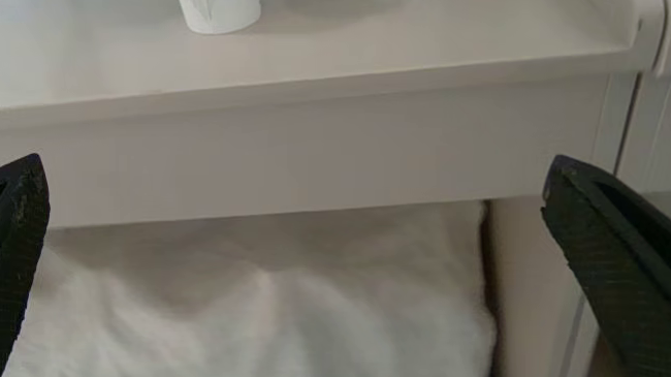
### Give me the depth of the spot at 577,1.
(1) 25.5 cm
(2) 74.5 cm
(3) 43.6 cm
(3) 43.6 cm

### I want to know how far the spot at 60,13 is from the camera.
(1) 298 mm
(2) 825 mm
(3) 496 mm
(3) 496 mm

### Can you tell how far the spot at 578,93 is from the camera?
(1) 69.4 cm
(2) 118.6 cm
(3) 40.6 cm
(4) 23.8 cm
(3) 40.6 cm

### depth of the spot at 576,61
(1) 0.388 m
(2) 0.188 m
(1) 0.388 m

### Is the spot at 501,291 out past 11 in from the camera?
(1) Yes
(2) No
(1) Yes

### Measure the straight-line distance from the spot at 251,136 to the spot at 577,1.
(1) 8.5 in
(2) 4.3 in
(1) 8.5 in

